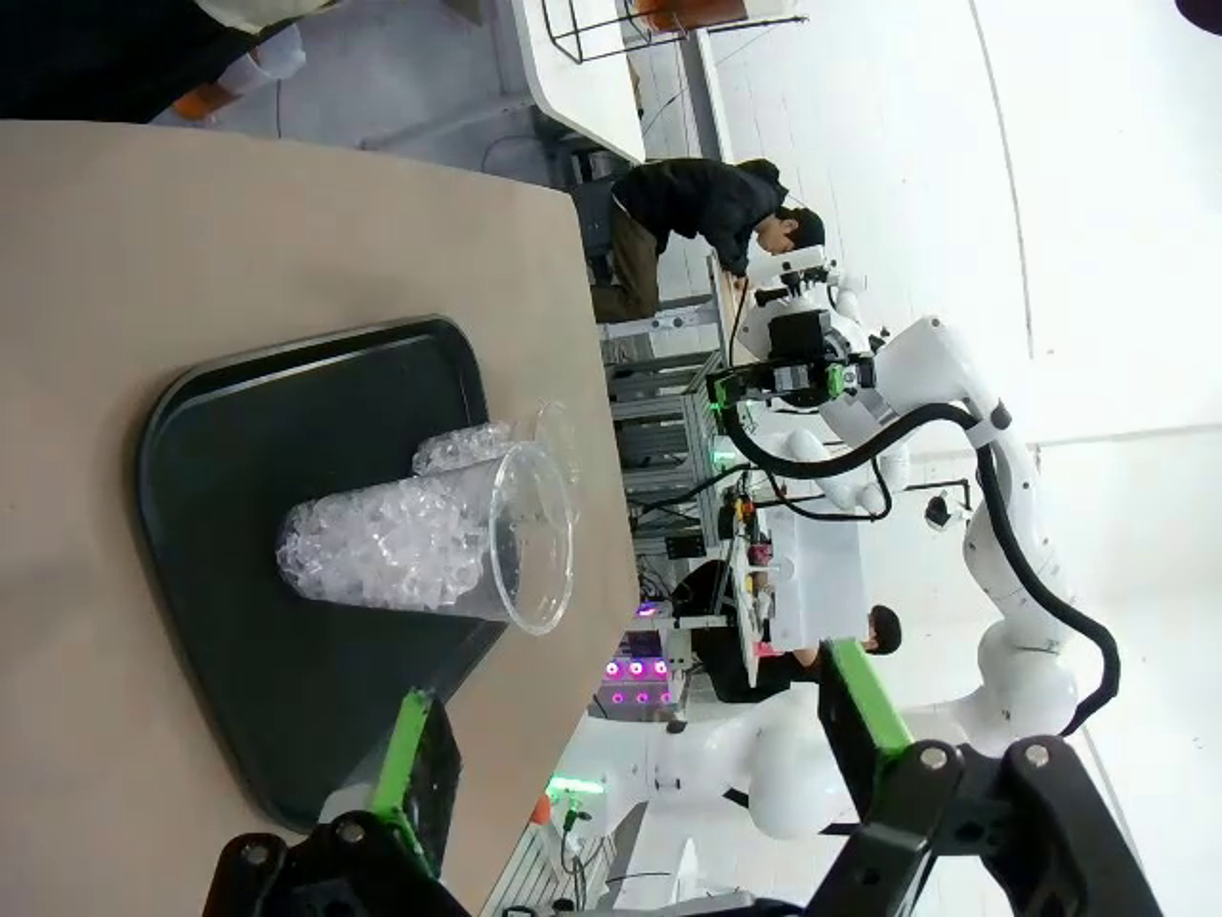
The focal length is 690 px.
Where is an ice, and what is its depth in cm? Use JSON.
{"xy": [405, 543], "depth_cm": 30.9}
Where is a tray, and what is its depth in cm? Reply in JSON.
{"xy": [264, 430], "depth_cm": 34.3}
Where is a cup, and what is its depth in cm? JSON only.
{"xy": [472, 543], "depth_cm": 29.3}
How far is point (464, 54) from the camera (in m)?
2.247
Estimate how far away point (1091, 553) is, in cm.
381.2
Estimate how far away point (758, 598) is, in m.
2.873
